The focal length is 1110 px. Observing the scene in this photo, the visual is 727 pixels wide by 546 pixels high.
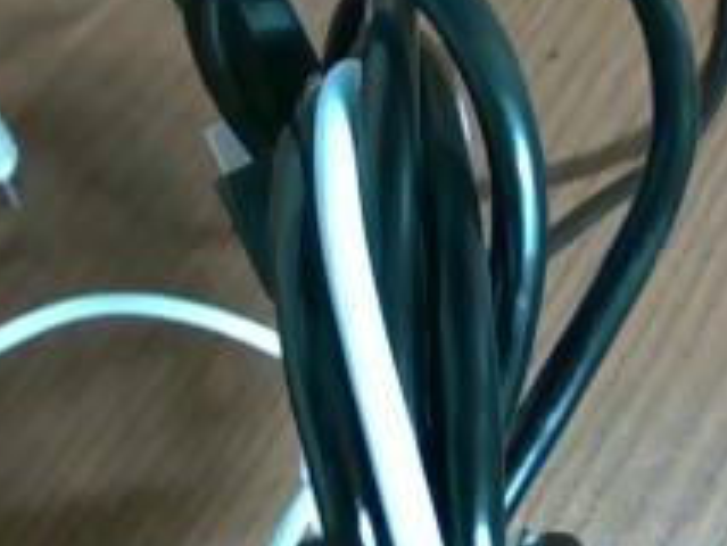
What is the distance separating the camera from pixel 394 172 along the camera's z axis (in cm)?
9.4

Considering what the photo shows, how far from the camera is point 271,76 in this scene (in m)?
0.128

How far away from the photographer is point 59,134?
22.4 cm

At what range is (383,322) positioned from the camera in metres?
0.087

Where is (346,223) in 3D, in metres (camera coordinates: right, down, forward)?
(-0.001, -0.004, 0.089)

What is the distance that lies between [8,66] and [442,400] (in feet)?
0.542

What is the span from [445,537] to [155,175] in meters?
0.151

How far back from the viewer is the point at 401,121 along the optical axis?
0.313 ft

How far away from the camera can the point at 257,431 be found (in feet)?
0.693

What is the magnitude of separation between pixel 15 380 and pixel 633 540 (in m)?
0.120

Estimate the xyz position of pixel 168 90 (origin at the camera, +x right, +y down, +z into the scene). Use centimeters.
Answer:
(-4.0, -3.8, 23.0)

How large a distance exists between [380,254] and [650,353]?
0.489 feet

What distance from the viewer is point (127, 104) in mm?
228

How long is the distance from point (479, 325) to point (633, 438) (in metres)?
0.139

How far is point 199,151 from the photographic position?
0.744ft

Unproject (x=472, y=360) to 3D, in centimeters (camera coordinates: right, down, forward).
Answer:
(0.9, 0.7, 9.1)

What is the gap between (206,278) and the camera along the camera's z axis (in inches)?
8.63
